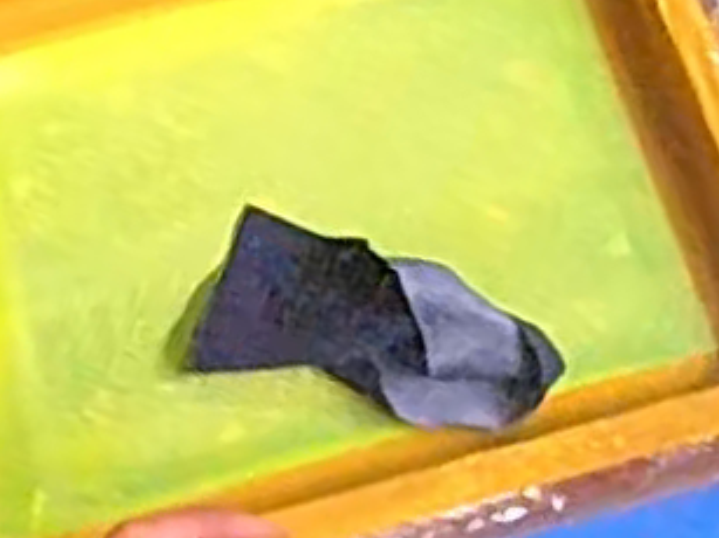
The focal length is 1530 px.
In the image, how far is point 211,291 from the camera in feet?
2.369

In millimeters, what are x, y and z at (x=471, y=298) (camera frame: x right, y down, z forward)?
(50, 13, 681)

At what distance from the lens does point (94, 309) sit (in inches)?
28.72

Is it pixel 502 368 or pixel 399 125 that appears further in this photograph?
pixel 399 125

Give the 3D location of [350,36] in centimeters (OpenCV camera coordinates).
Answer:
(-0.5, -11.8, 77.6)

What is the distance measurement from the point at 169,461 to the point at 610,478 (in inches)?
7.87

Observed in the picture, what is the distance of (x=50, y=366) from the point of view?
2.356ft

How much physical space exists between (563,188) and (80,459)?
0.857 ft

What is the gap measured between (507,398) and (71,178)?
0.242 meters

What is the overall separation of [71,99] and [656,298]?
30.4 cm

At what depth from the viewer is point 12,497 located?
0.686m

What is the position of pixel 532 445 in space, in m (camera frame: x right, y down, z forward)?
(0.075, 0.076, 0.655)

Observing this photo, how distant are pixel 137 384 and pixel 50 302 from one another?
60 mm

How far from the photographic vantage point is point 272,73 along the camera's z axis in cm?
77.3

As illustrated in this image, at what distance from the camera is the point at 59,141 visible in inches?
29.90

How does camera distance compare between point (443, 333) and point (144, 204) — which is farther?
point (144, 204)

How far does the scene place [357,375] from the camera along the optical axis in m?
0.703

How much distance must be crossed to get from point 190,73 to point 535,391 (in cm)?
24.1

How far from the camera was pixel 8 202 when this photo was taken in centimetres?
74.7

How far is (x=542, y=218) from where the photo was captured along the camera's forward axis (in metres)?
0.736
